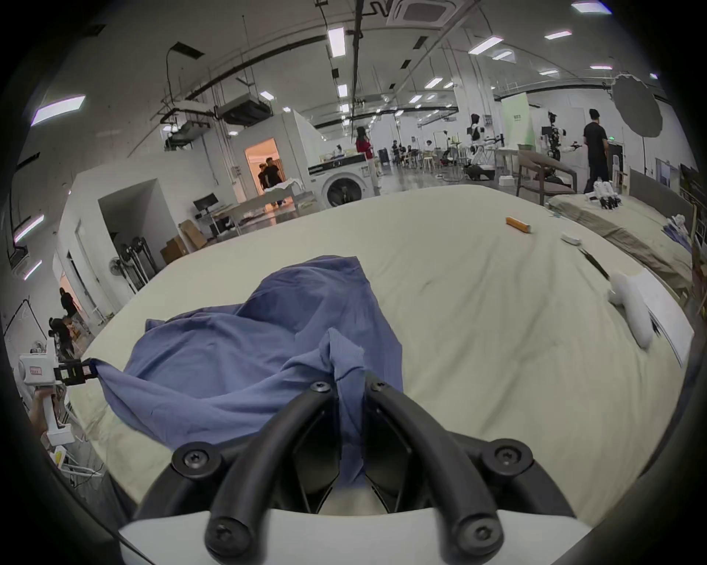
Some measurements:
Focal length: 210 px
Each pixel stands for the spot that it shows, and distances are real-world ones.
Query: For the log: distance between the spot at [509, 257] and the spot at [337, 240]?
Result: That's roughly 0.433 metres.
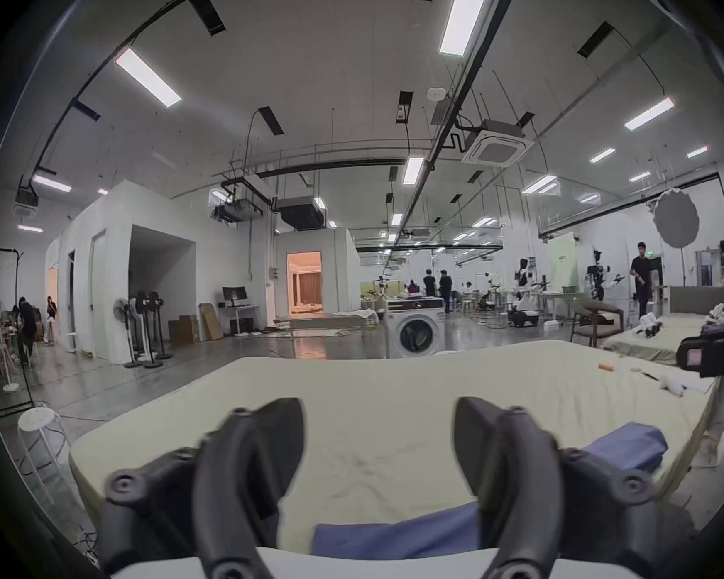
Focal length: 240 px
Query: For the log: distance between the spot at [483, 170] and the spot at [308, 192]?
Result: That's roughly 6.812 metres.
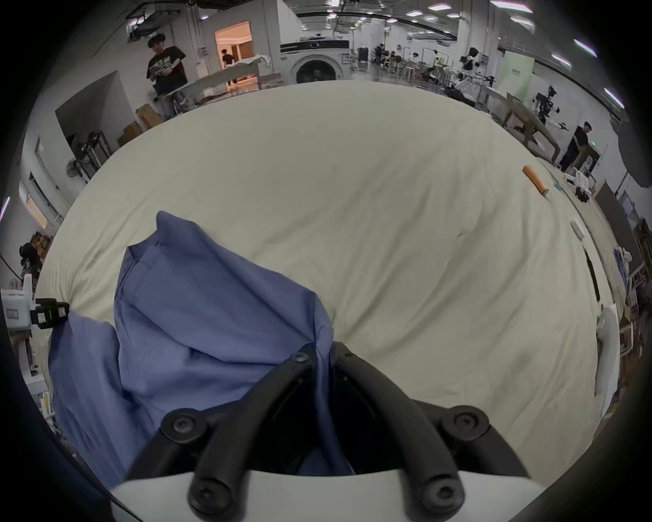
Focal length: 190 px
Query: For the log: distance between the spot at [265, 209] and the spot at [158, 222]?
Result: That's roughly 0.187 metres.
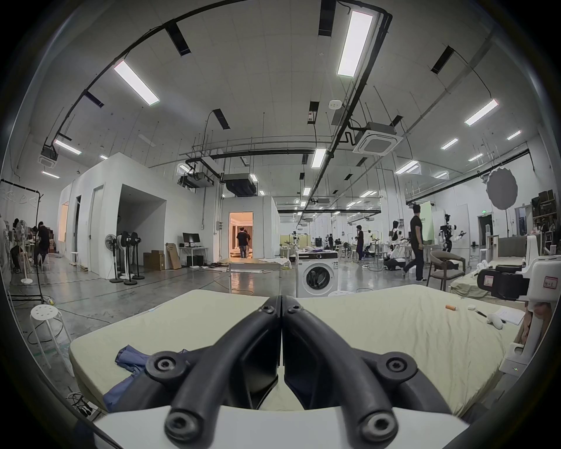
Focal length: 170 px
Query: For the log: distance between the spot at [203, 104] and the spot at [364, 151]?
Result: That's roughly 5.221 metres.
